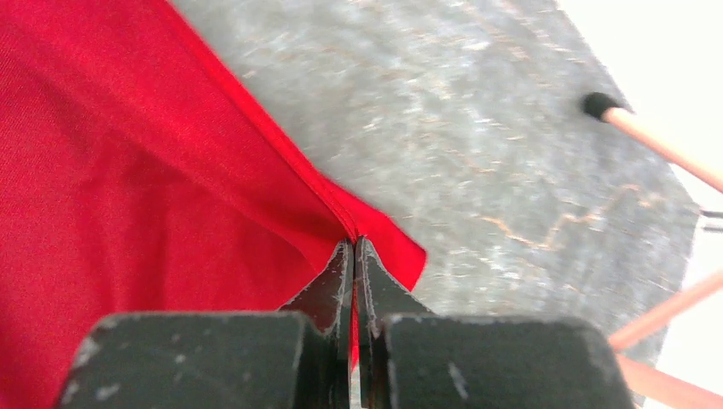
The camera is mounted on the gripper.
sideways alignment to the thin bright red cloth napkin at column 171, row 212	8.4 centimetres to the left
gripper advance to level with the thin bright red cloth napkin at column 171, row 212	2.1 centimetres
